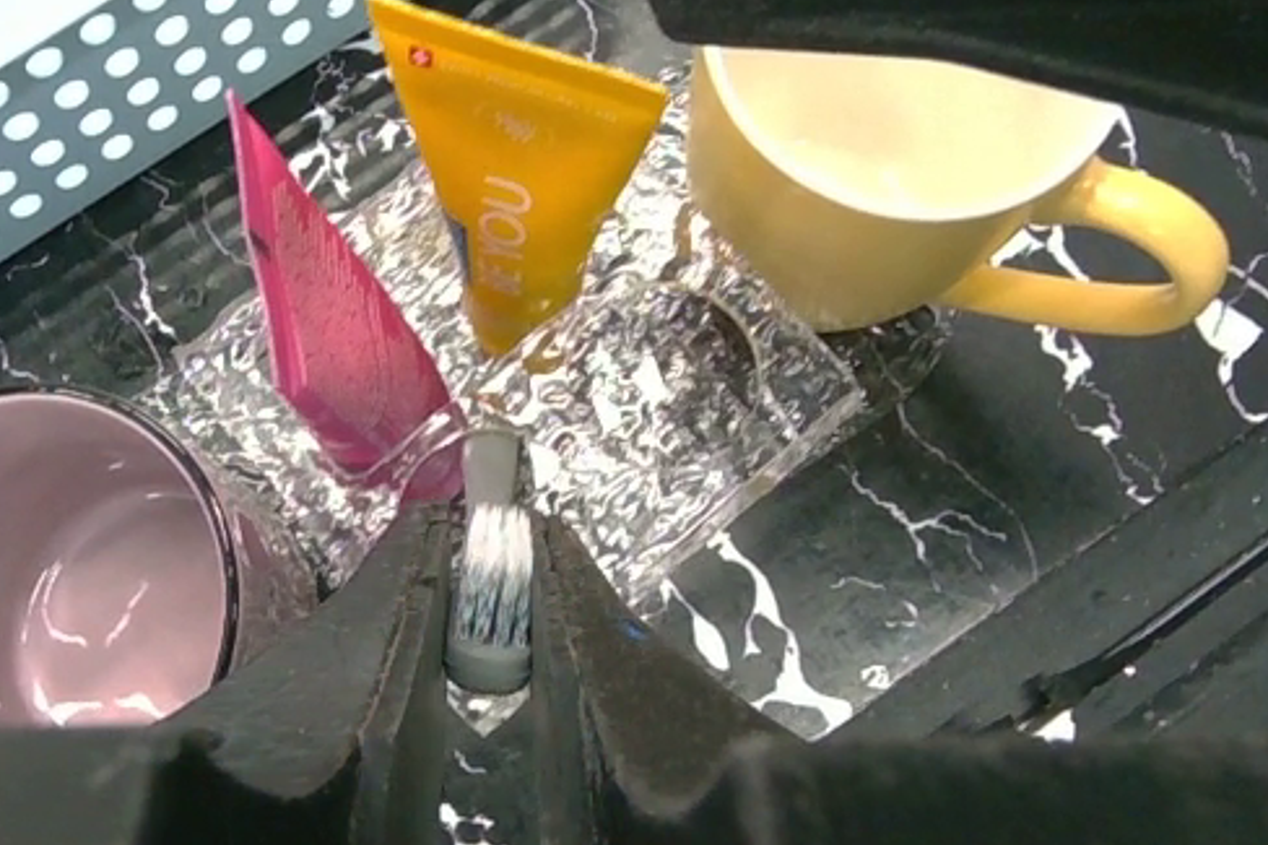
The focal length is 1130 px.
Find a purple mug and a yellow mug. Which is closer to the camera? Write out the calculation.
Purple mug: at (45, 578), depth ≈ 29.2 cm
Yellow mug: at (871, 162), depth ≈ 20.6 cm
Compare the depths: 20.6 < 29.2
Answer: yellow mug
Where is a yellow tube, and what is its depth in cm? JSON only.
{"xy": [536, 120], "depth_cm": 17.2}
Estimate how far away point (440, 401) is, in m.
0.22
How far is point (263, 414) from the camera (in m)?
0.29
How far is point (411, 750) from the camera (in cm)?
9.0
